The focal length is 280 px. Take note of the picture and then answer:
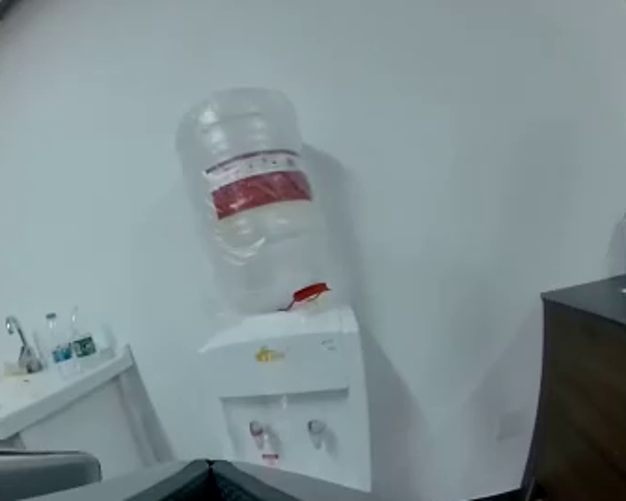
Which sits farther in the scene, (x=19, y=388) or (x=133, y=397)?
(x=133, y=397)

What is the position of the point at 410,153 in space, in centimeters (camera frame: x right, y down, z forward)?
(24.4, -23.8, 72.7)

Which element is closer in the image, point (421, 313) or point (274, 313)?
point (274, 313)

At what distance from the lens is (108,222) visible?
721mm

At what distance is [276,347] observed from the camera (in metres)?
0.45

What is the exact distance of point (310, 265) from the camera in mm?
542

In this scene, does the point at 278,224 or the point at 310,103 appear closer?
the point at 278,224

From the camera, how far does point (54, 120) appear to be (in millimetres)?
729

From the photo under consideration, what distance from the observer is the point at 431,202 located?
726mm

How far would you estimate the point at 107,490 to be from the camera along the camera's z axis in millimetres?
49

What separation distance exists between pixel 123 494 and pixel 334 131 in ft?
2.56

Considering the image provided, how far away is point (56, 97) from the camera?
730mm

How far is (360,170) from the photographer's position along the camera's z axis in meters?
0.73

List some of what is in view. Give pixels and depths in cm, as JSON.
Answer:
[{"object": "dispenser", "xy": [297, 395], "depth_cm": 46.9}]

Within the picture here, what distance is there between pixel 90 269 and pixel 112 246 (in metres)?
0.12

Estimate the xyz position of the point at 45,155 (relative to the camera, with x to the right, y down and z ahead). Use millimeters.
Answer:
(-912, -415, 726)

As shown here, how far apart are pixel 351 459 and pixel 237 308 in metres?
0.37

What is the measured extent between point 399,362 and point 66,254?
3.595ft
